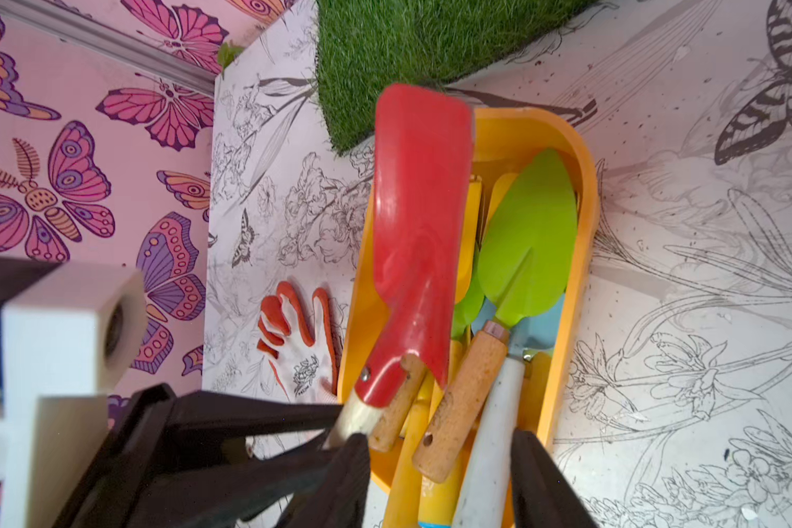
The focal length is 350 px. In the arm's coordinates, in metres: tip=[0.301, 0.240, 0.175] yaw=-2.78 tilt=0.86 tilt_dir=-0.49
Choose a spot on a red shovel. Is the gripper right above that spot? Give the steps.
Red shovel: at (422, 120)
Spot straight below the gripper: (600, 370)
Offset right in the image ≈ -0.014 m
Offset up in the image ≈ 0.097 m
Image right, in the arm's axes = (cos(yaw), sin(yaw)) = (cos(-2.78), sin(-2.78)) = (-0.935, -0.354)
Image up, in the arm's axes = (-sin(yaw), cos(yaw)) = (0.354, -0.935)
Move = offset right · image right + offset up · image up = -0.014 · (-0.935, -0.354) + 0.097 · (0.354, -0.935) = (0.047, -0.086) m
Target = tip + move = (0.301, 0.240) + (0.047, -0.086) = (0.348, 0.154) m
Length of the move = √(0.047² + (-0.086)²) = 0.098 m
Lined up (within 0.02 m)? 0.098 ≥ 0.02, so no
